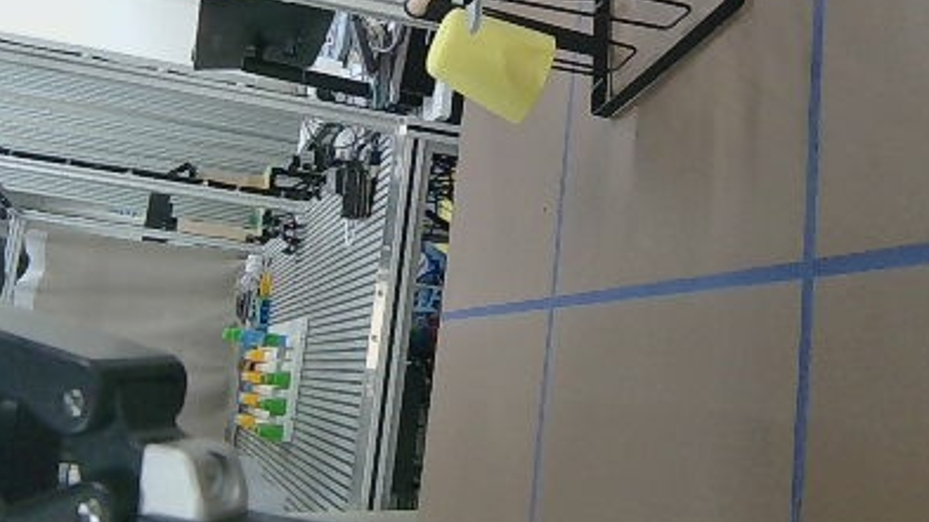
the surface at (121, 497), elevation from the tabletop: 13.4 inches
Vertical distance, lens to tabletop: 13.3 inches
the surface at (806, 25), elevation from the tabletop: 0.0 inches
